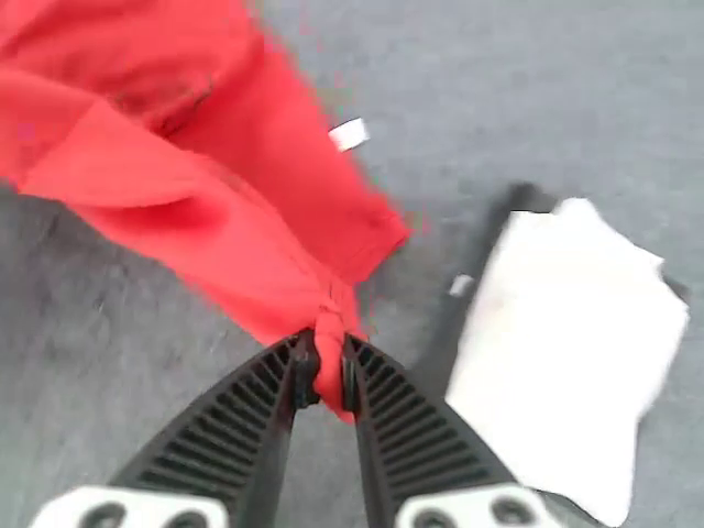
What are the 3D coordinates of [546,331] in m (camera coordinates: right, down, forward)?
(0.104, 0.038, 0.280)

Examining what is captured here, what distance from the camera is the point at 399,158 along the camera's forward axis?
1.069 ft

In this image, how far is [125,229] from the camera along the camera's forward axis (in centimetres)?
16.9

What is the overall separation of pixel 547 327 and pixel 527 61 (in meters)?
0.192

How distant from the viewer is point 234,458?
8.8 cm

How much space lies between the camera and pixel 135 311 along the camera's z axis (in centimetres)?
28.5

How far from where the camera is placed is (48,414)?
0.888 ft

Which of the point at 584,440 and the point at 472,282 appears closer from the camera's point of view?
the point at 584,440

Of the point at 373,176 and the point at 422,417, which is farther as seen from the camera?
the point at 373,176

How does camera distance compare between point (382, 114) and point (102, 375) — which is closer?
point (102, 375)

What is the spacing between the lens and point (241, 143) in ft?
0.915

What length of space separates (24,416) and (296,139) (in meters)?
0.215

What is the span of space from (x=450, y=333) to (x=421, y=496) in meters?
0.236

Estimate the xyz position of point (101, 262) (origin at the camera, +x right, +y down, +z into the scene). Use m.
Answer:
(-0.149, -0.001, 0.285)

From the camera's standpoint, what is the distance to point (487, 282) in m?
0.300

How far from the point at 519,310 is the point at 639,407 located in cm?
9.3

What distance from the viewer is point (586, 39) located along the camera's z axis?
0.362 m
